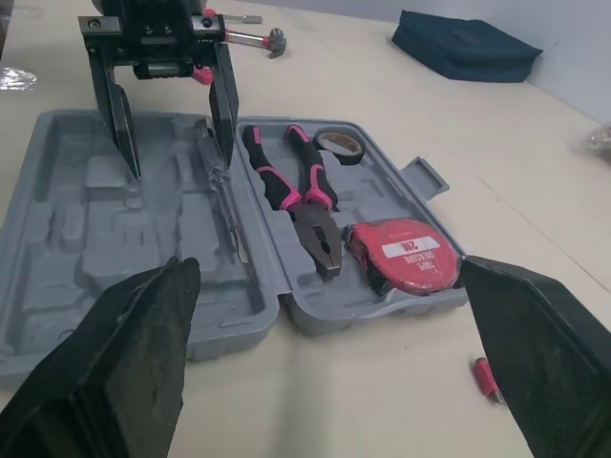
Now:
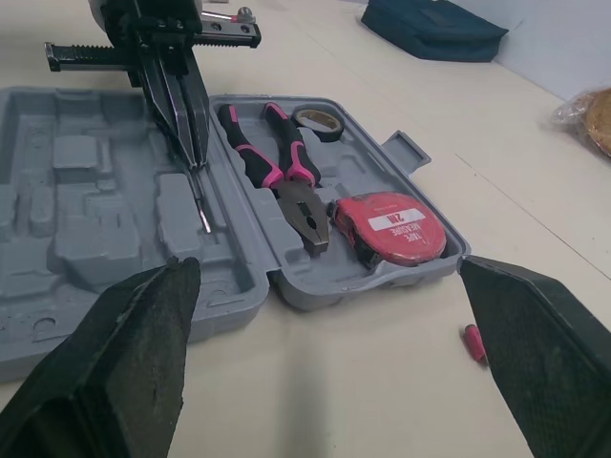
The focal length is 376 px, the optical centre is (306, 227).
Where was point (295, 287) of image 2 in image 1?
[304, 311]
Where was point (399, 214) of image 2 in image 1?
[413, 241]
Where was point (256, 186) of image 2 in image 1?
[274, 208]
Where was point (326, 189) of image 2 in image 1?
[342, 213]
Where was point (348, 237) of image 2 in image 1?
[362, 262]
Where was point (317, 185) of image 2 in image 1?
[334, 209]
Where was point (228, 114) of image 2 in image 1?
[252, 135]
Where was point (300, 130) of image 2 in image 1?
[320, 153]
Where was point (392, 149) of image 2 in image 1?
[411, 175]
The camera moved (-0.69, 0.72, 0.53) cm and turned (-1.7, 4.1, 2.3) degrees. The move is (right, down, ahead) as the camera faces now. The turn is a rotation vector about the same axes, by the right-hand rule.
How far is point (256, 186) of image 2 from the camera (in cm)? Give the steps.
Same point in image 1: (274, 208)
Lens distortion: small
Without the rotation = (274, 208) rotated by (1.7, -4.1, -2.3) degrees = (246, 198)
Disparity in y = 198 - 186 = 12 px
Pixels from centre = 198 - 227 = -29 px
Depth = (focal length * move down - pixels from centre * move ahead) / disparity = (376 * 0.72 - (-29) * 0.53) / 12 = (270.72 - (-15.37)) / 12 = 286.09 / 12 = 23.8 cm
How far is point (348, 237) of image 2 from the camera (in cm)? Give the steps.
Same point in image 1: (362, 262)
Lens distortion: small
Without the rotation = (362, 262) rotated by (1.7, -4.1, -2.3) degrees = (336, 249)
Disparity in x = 336 - 348 = -12 px
Pixels from centre = 336 - 306 = 30 px
Depth = (focal length * move right - pixels from centre * move ahead) / disparity = (376 * (-0.69) - 30 * 0.53) / (-12) = (-259.44 - 15.9) / (-12) = -275.34 / (-12) = 22.9 cm
